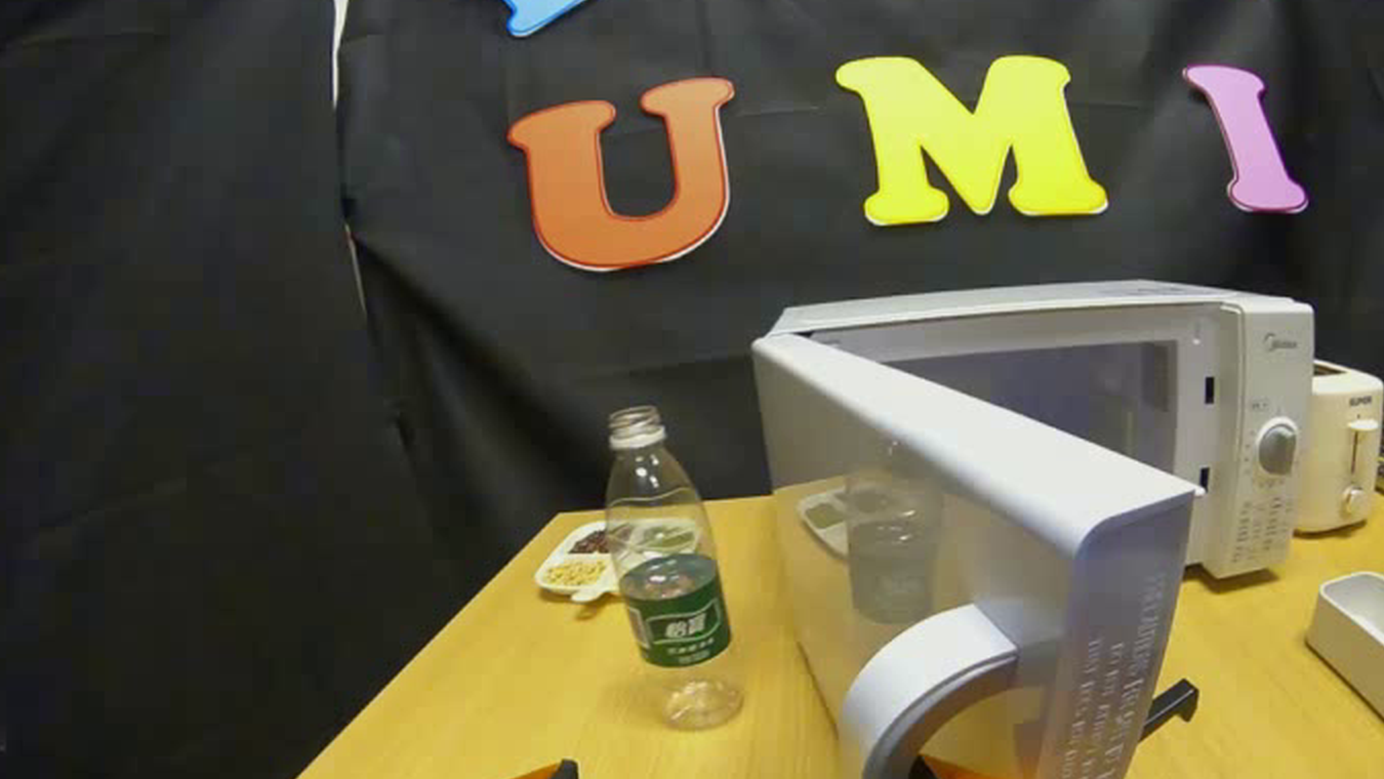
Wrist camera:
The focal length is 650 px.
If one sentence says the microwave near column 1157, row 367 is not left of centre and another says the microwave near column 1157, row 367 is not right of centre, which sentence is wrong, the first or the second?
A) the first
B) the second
B
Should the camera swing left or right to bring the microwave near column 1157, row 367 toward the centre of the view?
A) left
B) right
B
